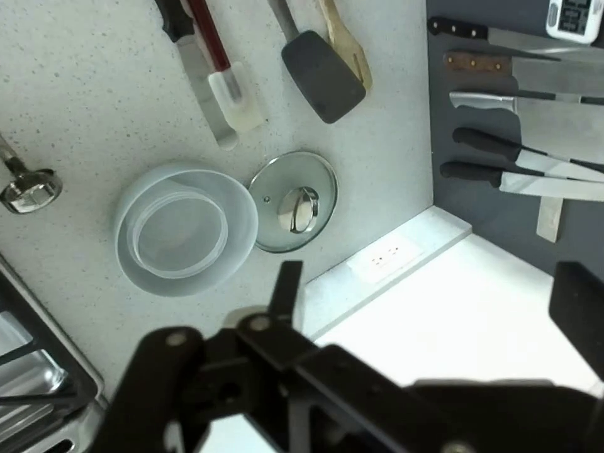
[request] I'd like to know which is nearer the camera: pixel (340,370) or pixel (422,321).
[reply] pixel (340,370)
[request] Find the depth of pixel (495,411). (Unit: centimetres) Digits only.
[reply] 8.5
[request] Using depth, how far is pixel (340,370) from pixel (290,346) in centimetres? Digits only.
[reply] 1.8
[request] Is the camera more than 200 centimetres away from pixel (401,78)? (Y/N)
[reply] N
